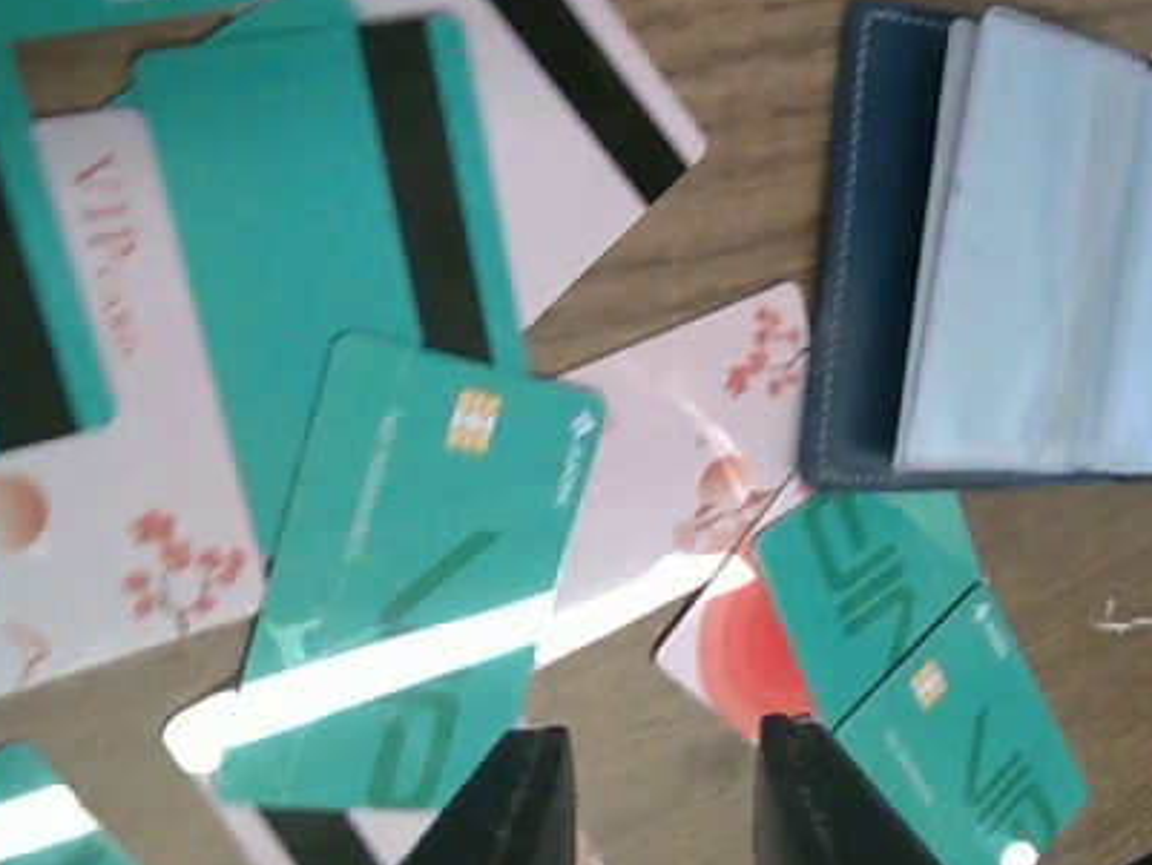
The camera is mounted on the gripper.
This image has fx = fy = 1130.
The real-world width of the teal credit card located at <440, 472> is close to 0.052 m.
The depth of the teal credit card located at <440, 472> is 0.205 m.
